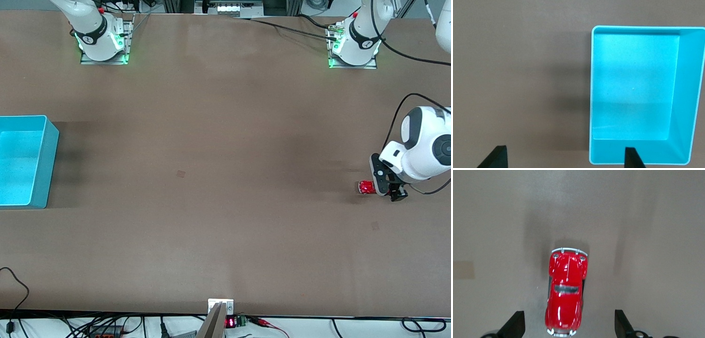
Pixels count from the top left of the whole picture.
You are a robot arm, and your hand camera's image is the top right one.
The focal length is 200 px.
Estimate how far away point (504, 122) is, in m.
0.553
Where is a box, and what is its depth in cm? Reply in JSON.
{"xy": [688, 100], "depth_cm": 46.3}
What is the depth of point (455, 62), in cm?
51.7
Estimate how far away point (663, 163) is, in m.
0.470
